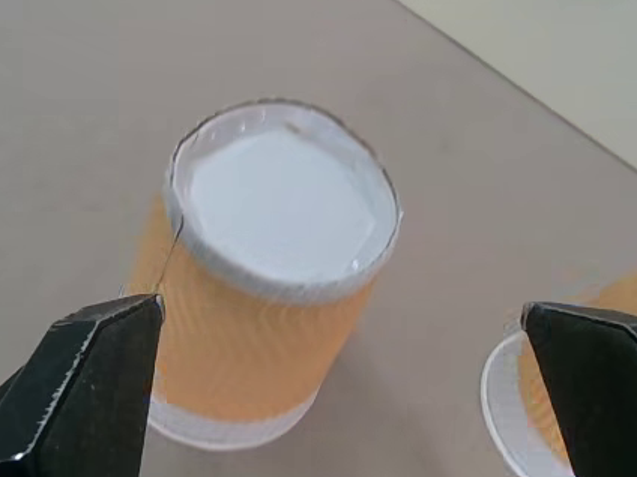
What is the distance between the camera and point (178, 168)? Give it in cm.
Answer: 13 cm.
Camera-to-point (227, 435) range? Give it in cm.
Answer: 18 cm.
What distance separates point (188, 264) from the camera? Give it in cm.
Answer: 13 cm.
